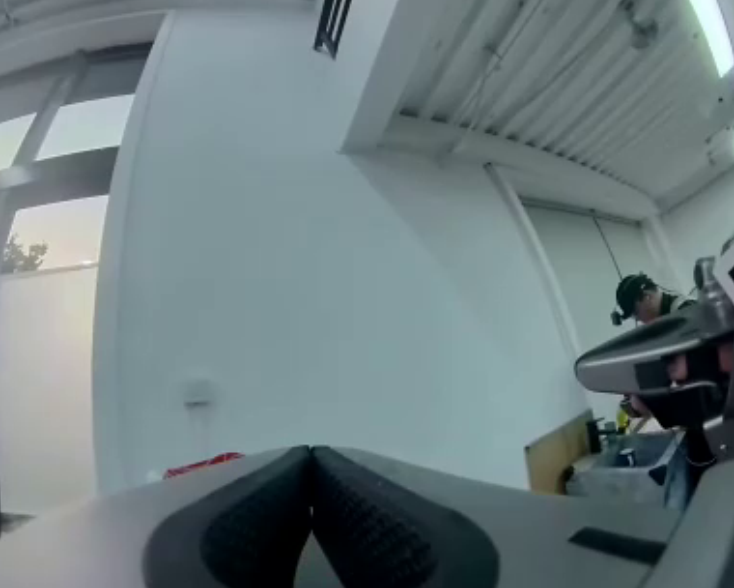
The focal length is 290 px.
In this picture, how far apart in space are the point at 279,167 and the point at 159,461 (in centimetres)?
151.6

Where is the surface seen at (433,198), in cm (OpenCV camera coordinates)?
(42.3, -59.1, 179.9)

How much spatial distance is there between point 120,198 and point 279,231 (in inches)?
32.63

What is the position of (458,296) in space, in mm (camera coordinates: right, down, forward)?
(491, 14, 1572)

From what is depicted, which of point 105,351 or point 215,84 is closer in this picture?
point 105,351

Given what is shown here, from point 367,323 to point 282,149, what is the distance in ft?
3.59

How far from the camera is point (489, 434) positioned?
4.417 feet

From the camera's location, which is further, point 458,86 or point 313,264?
point 458,86

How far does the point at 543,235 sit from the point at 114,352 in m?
3.15

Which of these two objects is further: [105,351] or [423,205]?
[423,205]

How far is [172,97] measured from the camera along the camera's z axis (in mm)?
1420

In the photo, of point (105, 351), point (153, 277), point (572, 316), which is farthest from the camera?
point (572, 316)

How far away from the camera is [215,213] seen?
1237mm

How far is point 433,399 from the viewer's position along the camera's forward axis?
4.271ft

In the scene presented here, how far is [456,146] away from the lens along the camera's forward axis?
1.97 m

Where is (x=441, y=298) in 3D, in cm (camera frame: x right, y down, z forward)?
(38.5, 2.4, 152.3)

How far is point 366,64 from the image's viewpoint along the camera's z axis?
1.26 m

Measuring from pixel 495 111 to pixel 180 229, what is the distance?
2.33m

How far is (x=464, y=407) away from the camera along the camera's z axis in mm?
1347

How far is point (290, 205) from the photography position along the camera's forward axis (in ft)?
4.60

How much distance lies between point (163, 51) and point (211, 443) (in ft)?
9.24

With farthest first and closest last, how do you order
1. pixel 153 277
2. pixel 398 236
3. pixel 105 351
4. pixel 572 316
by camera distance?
1. pixel 572 316
2. pixel 398 236
3. pixel 153 277
4. pixel 105 351

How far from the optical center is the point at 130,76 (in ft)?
6.01
